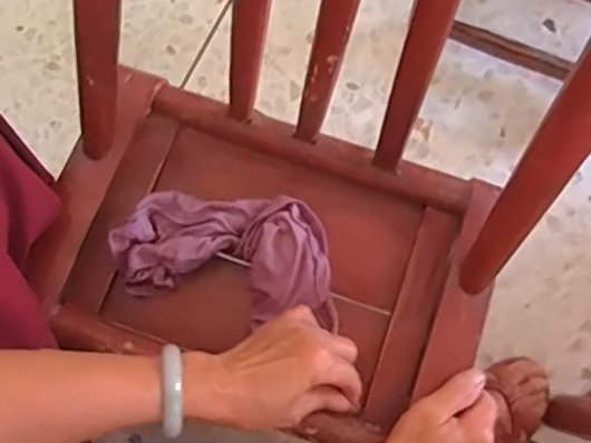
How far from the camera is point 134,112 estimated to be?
56.6cm

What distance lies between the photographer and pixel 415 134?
2.872 feet

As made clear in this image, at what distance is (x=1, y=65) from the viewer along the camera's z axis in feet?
2.941

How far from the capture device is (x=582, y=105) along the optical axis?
1.230 feet

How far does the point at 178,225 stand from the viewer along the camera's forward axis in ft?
1.746

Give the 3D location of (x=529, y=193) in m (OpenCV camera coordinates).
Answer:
(0.158, -0.019, 0.429)

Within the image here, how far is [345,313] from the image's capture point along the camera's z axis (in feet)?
1.787

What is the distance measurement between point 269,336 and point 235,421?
70mm

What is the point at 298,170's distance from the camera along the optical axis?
22.69 inches

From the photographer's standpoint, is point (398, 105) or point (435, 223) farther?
point (435, 223)

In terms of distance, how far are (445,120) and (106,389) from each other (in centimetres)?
64.4

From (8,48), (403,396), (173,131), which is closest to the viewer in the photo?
(403,396)

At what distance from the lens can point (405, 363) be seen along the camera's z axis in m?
0.524

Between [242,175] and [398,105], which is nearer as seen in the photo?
[398,105]

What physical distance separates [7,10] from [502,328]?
825 millimetres

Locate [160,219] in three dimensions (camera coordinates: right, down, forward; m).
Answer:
(-0.115, -0.001, 0.539)

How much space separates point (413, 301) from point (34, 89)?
633 mm

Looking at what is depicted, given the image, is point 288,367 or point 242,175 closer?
point 288,367

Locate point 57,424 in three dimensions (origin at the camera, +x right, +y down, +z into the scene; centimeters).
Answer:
(-13.9, 11.9, 36.9)

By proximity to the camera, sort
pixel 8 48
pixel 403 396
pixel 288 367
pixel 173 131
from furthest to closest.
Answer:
1. pixel 8 48
2. pixel 173 131
3. pixel 403 396
4. pixel 288 367

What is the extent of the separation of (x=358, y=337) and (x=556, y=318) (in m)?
0.400

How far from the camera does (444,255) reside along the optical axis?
0.546 m

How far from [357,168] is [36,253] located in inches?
11.11
